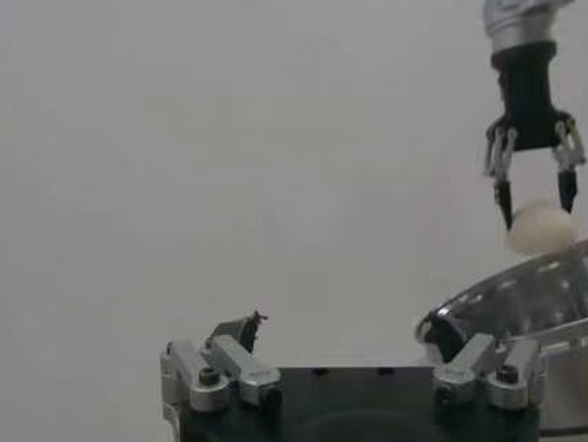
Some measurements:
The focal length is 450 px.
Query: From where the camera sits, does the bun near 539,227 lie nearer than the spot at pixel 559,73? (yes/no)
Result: Yes
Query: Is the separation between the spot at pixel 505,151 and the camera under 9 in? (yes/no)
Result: No
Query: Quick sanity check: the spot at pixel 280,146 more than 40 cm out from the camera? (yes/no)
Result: Yes
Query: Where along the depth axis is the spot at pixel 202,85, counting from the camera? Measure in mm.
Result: 683
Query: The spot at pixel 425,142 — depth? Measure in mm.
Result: 723
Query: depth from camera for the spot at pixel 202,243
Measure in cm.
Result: 67.4
